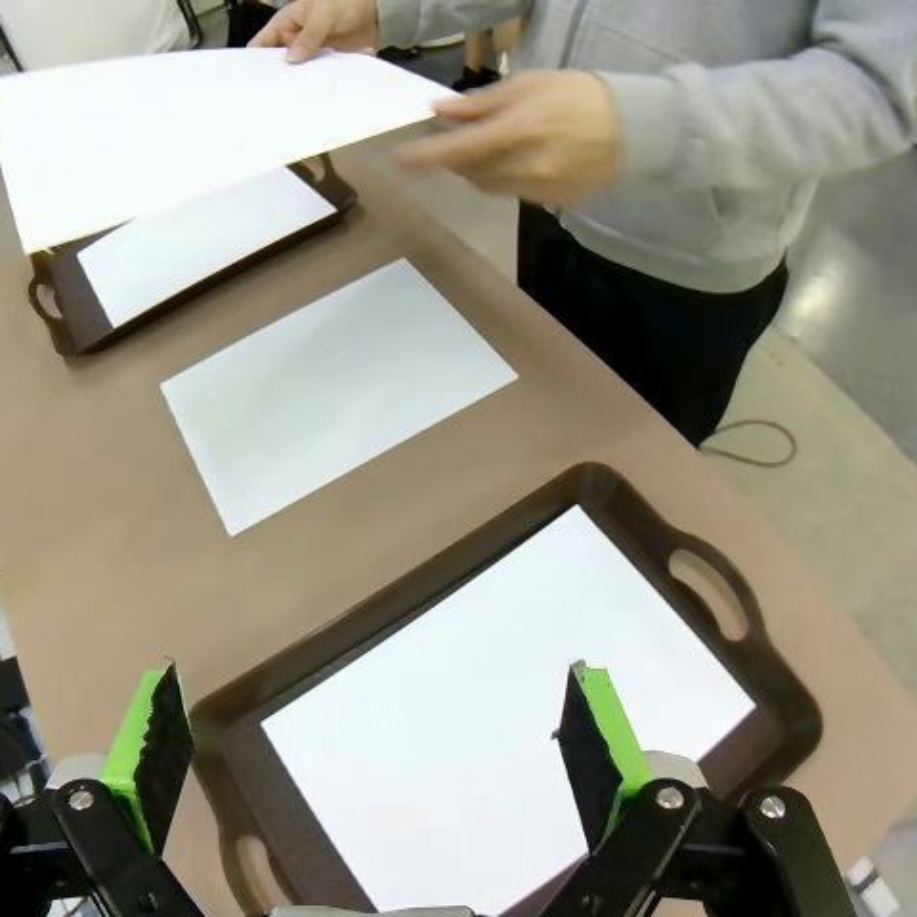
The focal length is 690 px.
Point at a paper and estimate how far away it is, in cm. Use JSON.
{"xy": [354, 373], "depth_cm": 65.4}
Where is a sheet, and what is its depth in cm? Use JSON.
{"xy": [163, 253], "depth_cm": 80.3}
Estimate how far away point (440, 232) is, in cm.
74.4
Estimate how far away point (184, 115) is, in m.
0.407
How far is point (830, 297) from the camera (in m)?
1.722
